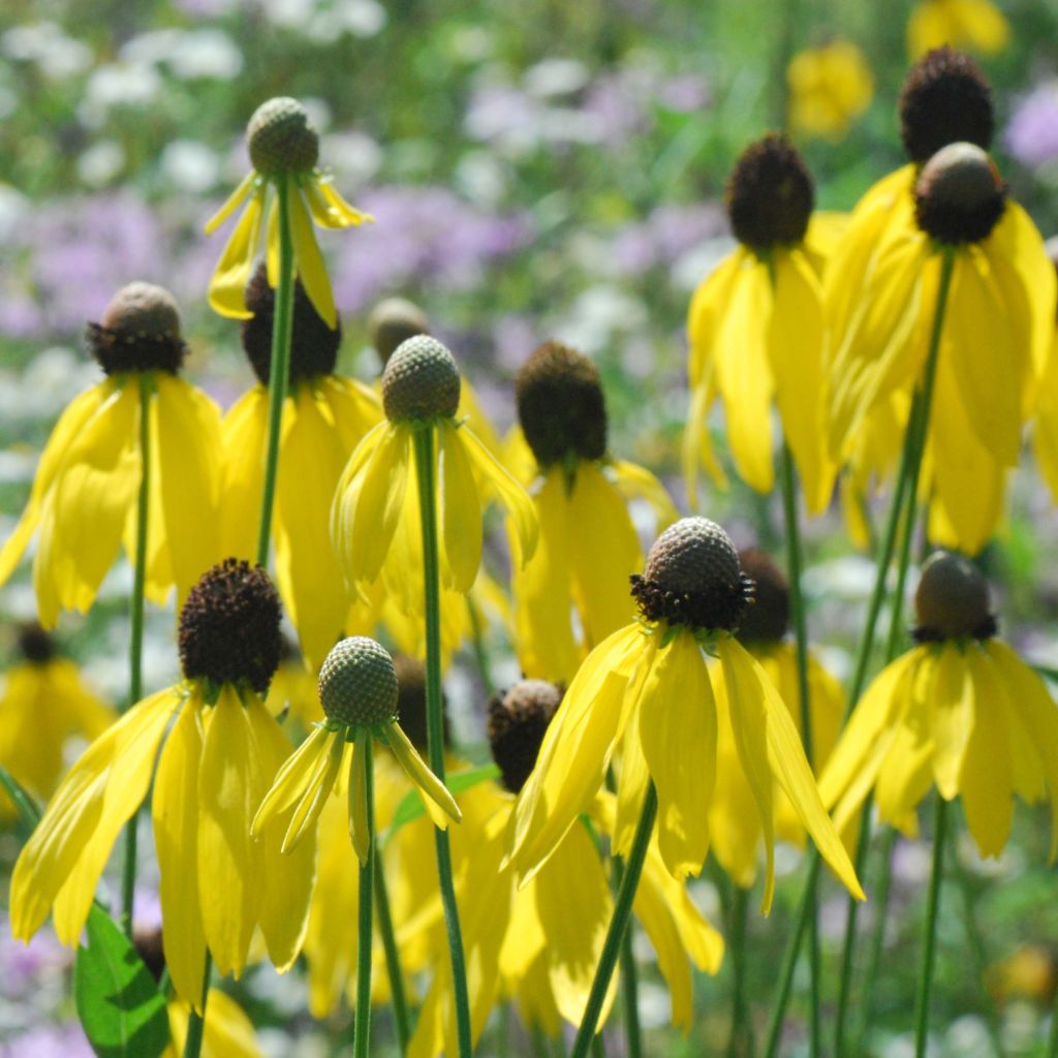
Q1. what is distance of the out-of-focus yellow flower at <763, 329> to the camera
Reply in plain English.
A1. Roughly 500 mm.

Q2. How far off is the out-of-focus yellow flower at <763, 329> from the tall flower stem at <873, 610>? Reply in plain English.
A2. About 77 mm apart.

Q3. real length of the drooping yellow petal at <180, 852>? Reply in plain English.
A3. Roughly 41 mm at its longest.

Q4. Report the longest visible dimension of the out-of-focus yellow flower at <763, 329>. Reply in plain English.
A4. It comes to about 66 mm.

